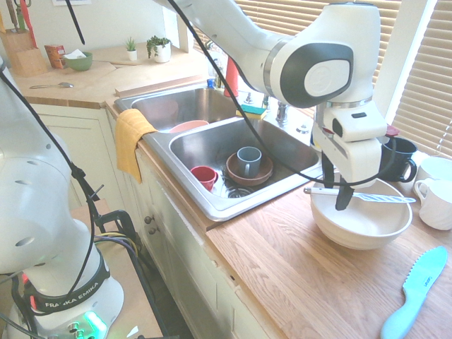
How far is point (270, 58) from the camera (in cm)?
38.5
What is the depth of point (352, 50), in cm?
36.7
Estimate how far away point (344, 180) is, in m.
0.48
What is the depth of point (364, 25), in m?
0.36
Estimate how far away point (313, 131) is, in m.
0.58
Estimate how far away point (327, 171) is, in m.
0.58
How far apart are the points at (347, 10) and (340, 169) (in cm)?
23.6
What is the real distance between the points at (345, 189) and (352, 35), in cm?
24.8
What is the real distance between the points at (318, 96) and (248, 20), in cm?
16.5
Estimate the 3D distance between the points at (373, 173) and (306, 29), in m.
0.23
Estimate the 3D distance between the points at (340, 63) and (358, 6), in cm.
7.6
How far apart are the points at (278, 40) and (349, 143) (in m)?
0.18
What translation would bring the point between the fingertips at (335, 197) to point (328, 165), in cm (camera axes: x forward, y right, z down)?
0.4, -1.2, -6.5
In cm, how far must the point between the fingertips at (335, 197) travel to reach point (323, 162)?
7.5
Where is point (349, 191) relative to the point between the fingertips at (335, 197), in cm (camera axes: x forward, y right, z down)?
-7.8, -0.5, -1.9
